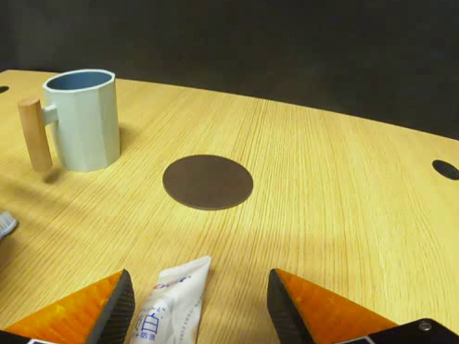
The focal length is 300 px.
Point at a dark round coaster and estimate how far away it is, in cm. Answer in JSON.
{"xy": [207, 180], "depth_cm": 29.3}
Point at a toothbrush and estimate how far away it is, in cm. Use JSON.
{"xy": [5, 222], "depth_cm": 22.0}
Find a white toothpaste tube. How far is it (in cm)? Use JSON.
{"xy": [161, 339], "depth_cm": 13.0}
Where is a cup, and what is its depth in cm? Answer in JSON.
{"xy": [79, 92], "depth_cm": 24.7}
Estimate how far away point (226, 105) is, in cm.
45.9
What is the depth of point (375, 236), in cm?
22.2
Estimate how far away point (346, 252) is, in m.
0.21
